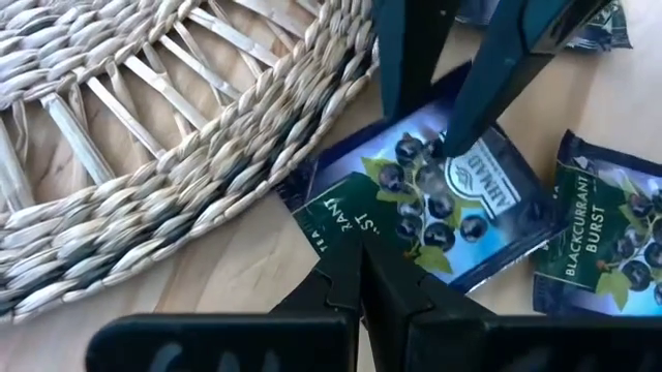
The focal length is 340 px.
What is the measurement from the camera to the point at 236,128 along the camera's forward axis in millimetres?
113

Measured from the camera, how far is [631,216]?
115mm

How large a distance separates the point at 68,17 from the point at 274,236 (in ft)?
0.34

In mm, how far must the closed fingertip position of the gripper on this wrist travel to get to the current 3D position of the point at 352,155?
31

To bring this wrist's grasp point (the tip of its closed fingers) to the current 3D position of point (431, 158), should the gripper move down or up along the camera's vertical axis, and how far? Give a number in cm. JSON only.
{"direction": "up", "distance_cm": 2.9}

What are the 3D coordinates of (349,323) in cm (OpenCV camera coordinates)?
(0.2, 1.4, 3.6)

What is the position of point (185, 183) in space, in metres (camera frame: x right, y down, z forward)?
(-0.048, -0.002, 0.108)

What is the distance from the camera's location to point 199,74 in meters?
0.12

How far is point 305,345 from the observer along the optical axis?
0.04 m

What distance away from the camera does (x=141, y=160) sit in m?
0.11

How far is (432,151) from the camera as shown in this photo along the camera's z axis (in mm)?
110

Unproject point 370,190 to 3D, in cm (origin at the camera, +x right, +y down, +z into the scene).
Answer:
(1.2, 0.1, 11.1)

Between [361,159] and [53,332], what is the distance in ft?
0.36

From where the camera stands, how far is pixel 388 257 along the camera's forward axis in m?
0.08

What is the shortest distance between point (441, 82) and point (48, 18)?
0.443ft

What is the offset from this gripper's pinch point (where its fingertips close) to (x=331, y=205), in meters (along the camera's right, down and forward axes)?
(-0.011, -0.014, 0.002)

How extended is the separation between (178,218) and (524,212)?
0.11 metres

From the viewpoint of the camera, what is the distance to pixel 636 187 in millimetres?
118

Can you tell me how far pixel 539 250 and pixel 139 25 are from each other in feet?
0.52

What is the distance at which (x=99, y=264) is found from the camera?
10.1cm

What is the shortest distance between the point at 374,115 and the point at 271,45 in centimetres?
4.5

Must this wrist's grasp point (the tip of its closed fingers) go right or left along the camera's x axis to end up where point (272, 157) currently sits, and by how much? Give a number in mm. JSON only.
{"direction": "left", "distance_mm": 31}
